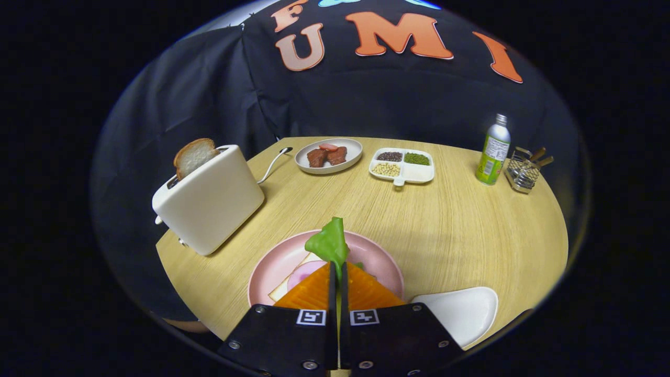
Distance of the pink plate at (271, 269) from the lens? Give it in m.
0.214 m
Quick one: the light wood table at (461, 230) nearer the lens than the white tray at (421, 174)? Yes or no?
yes
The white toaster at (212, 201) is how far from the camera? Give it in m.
0.248 m
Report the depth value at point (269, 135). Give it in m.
1.012 m
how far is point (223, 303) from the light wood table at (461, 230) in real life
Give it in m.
0.423 m
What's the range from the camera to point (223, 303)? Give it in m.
0.174 m
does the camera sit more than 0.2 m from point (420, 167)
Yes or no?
yes
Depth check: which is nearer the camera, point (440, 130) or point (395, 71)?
point (395, 71)
